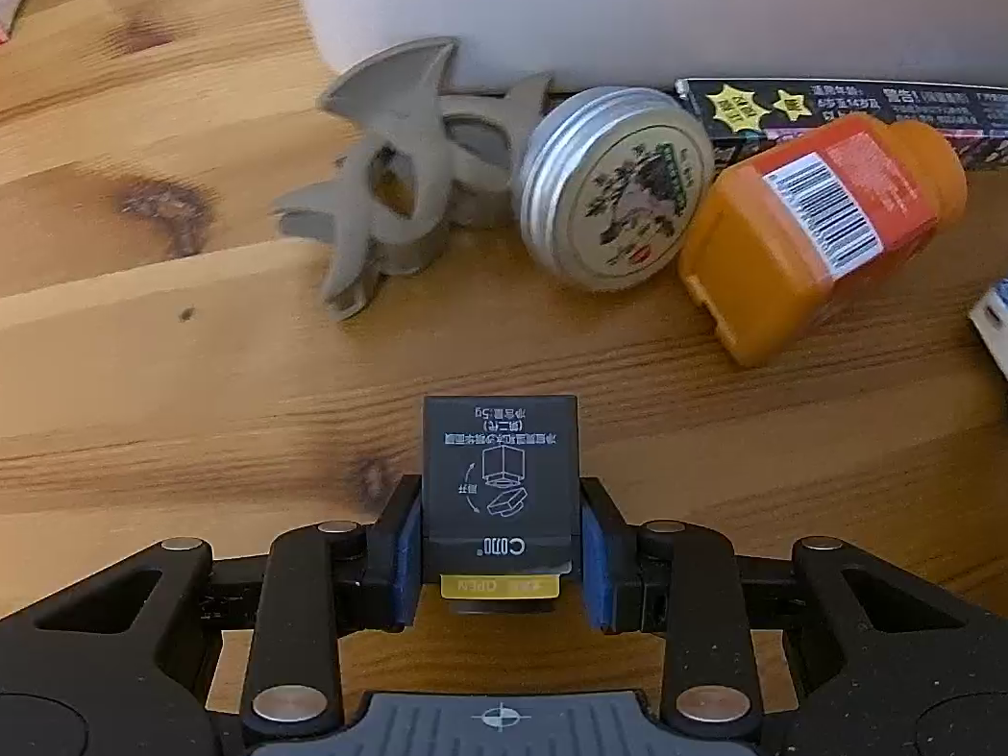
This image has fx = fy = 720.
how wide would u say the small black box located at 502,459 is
1.1in

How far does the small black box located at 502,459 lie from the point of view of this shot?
5.1in

